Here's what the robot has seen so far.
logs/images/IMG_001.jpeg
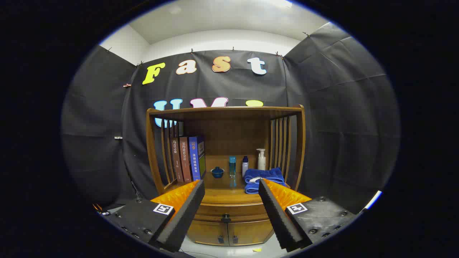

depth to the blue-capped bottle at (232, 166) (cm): 64.6
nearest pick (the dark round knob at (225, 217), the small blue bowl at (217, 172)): dark round knob
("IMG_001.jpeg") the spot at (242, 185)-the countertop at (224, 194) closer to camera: countertop at (224, 194)
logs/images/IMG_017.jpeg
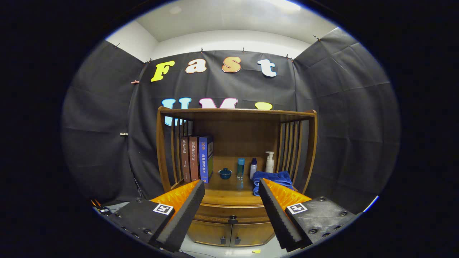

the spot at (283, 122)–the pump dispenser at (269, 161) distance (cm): 28.2
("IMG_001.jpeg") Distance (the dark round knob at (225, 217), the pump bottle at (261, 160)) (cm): 43.0
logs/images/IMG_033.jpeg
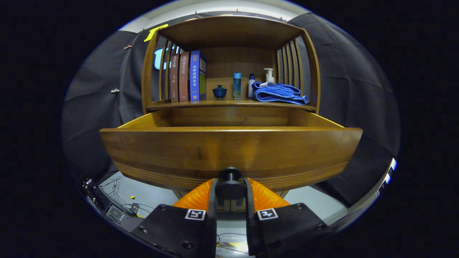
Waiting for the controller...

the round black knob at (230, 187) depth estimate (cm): 11.7
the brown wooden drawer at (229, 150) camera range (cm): 15.1
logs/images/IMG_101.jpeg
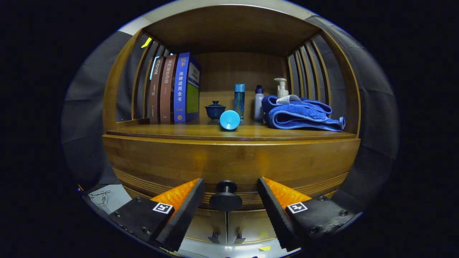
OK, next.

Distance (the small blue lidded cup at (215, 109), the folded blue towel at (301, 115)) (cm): 25.8
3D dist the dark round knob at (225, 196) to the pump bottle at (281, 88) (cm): 41.6
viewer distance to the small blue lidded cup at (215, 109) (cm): 36.5
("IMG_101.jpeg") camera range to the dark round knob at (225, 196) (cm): 10.4
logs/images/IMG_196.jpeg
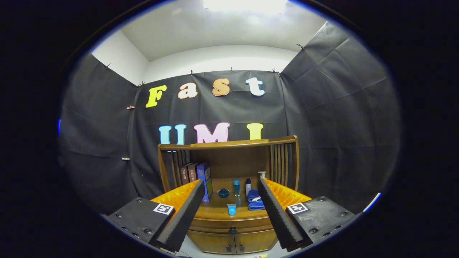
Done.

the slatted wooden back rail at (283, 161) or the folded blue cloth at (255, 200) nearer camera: folded blue cloth
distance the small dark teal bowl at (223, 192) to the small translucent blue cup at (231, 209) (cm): 19.4
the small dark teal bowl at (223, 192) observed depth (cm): 65.5
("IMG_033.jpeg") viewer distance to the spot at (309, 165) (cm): 16.0
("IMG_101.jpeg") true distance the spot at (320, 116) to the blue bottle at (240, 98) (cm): 26.0
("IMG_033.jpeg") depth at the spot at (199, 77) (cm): 44.5
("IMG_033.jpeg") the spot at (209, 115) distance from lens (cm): 37.2
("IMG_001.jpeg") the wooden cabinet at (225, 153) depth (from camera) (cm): 76.7
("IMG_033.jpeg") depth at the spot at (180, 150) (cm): 14.9
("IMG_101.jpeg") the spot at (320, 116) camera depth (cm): 17.6
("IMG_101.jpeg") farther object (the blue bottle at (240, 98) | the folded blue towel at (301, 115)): blue bottle
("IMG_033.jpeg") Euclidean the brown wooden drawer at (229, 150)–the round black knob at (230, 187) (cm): 5.4
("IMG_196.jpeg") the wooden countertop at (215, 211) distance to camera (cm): 46.9
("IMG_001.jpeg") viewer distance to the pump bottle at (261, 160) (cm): 67.1
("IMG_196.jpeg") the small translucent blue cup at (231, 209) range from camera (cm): 46.8
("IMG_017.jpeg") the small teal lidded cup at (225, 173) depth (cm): 63.7
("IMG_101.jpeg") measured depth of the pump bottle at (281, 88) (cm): 36.8
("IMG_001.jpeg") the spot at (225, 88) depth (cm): 112.3
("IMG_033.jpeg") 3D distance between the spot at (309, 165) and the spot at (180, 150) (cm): 20.4
